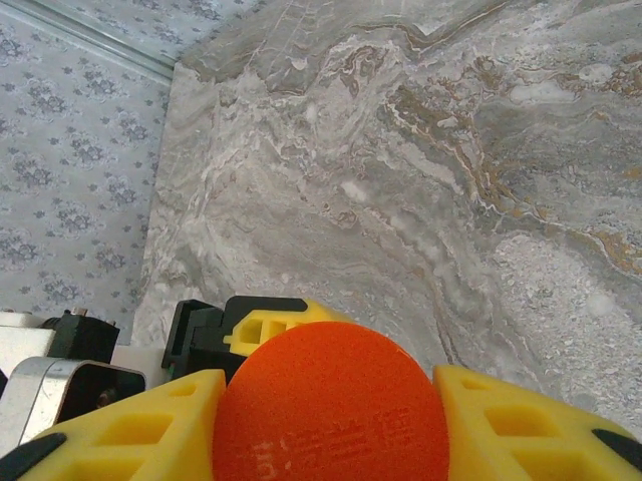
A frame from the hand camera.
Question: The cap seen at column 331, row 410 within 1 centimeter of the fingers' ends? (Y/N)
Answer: N

